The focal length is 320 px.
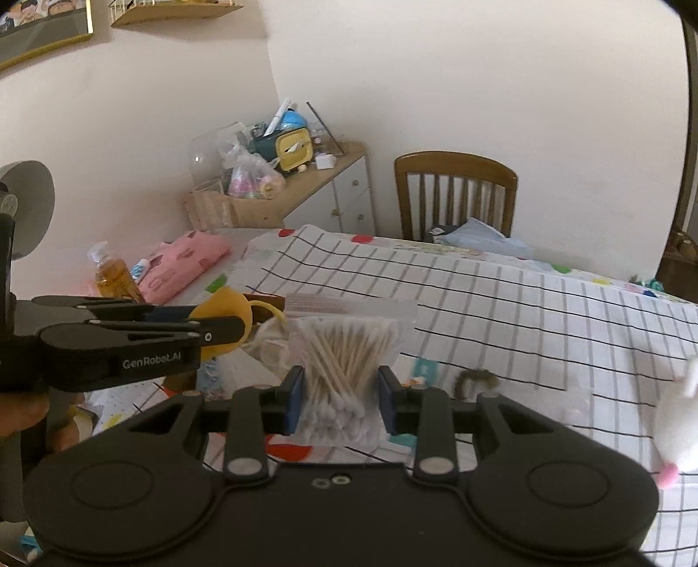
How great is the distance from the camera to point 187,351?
15.7 cm

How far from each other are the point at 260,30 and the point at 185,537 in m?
1.45

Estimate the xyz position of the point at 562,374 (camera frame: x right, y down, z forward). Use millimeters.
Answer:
(269, 94, 323)

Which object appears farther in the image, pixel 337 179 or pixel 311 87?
pixel 311 87

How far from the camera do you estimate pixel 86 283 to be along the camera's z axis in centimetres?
62.5

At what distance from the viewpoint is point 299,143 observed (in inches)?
39.36

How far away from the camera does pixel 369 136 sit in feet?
3.70

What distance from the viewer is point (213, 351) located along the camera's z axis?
8.49 inches

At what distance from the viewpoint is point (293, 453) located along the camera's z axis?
29.2 centimetres

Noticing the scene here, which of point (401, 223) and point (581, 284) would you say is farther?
point (401, 223)

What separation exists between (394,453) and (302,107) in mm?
1270

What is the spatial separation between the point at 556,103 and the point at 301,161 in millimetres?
907

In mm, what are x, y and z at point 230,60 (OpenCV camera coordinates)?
(-393, -837, 870)

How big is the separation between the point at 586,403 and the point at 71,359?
17.65 inches

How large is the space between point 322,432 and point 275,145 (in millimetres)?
978

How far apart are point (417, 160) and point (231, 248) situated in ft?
2.34

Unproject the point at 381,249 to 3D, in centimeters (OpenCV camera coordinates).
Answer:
(7.4, -9.1, 60.3)

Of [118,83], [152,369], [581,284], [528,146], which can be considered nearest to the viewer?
[152,369]

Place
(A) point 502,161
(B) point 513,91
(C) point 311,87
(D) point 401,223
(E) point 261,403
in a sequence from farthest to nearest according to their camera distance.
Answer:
(D) point 401,223 → (C) point 311,87 → (A) point 502,161 → (B) point 513,91 → (E) point 261,403

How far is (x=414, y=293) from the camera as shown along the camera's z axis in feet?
1.61

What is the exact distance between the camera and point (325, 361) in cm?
14.4

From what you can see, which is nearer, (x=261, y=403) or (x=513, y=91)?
(x=261, y=403)

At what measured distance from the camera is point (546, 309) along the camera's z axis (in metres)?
0.41
